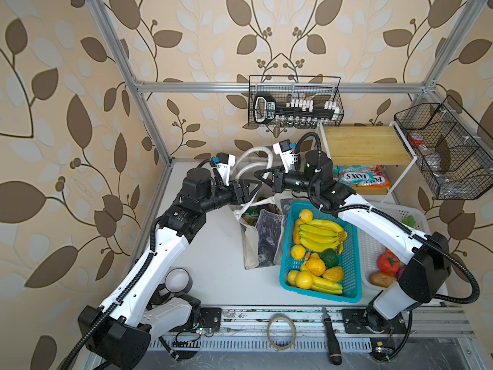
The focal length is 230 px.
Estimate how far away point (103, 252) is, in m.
0.787
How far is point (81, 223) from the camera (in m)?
0.689
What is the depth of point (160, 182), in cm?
120.6
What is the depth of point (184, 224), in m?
0.500
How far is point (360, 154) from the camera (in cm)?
78.5
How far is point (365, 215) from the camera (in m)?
0.520
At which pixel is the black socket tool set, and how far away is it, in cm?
(298, 113), 84.9 cm
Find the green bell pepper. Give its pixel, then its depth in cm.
(329, 256), 83.3 cm
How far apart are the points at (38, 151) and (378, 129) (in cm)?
106.1
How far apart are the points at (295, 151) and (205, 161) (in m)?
0.258
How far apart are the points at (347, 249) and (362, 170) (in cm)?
31.1
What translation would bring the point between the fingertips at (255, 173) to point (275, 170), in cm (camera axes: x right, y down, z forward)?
5.8, -0.8, -5.3
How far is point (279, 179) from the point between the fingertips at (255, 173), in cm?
10.3
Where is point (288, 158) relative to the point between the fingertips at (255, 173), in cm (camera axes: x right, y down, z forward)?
9.5, -4.0, -5.5
